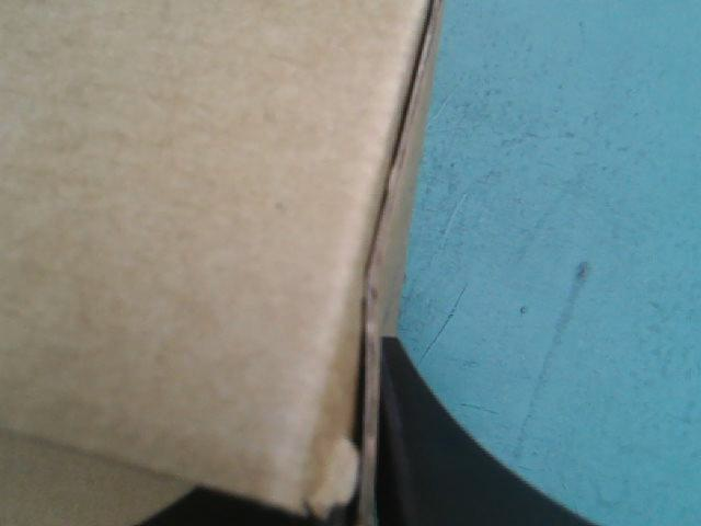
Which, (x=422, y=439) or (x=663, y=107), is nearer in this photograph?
(x=422, y=439)

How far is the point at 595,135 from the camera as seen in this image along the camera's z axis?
0.987 feet

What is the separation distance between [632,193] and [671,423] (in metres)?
0.118

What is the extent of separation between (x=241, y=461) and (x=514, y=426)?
0.228 m

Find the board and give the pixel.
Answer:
(197, 241)

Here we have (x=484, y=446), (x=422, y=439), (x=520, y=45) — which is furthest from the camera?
(x=520, y=45)

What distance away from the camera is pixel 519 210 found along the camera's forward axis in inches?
11.49

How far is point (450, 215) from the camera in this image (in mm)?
292

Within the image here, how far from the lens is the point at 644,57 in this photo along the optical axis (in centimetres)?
31.1

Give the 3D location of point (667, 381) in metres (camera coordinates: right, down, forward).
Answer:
(0.158, 0.072, 0.272)

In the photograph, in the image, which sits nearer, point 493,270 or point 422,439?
point 422,439

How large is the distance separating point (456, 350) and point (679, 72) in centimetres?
20.2

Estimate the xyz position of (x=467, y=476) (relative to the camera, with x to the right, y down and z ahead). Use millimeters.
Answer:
(15, 31, 70)

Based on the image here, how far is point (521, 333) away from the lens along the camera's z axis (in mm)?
278

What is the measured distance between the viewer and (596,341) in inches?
10.88

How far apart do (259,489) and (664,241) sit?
0.283 meters

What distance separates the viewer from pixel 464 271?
28.5 centimetres

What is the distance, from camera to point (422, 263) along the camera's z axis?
0.940 feet
